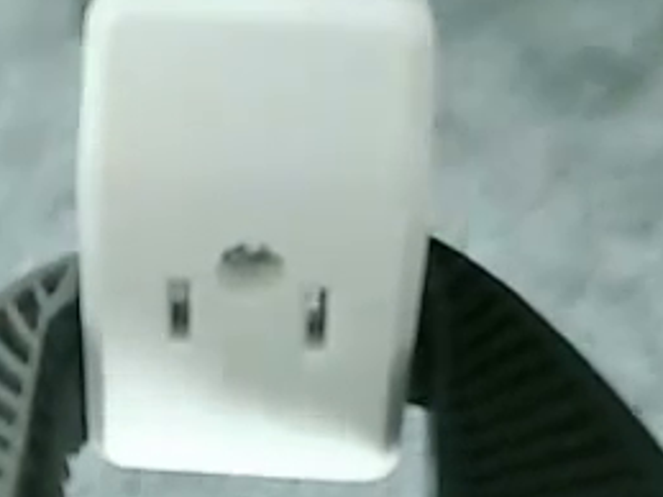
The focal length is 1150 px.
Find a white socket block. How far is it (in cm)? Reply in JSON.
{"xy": [252, 162], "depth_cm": 10.3}
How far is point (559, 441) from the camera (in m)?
0.10
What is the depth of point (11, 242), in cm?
20.9
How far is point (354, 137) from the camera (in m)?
0.10
